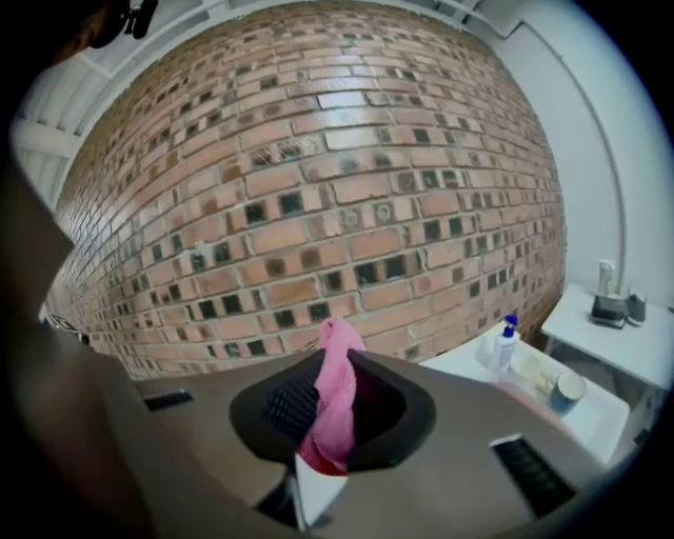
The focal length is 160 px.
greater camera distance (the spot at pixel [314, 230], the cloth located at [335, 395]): the spot at pixel [314, 230]
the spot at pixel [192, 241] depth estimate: 299 mm
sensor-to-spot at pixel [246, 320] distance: 335 mm
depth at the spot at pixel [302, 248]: 320 mm
